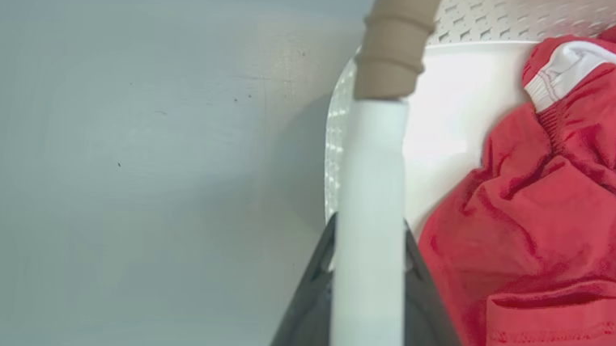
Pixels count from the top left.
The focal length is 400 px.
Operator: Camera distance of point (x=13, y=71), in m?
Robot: 0.202 meters.
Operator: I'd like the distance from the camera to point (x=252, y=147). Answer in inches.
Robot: 8.6 inches.
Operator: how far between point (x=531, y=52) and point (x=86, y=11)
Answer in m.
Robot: 0.226 meters.
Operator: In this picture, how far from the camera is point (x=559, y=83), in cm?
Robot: 18.7 centimeters.
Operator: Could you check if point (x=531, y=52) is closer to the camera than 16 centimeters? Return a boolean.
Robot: False
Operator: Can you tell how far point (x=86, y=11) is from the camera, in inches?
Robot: 8.2 inches.
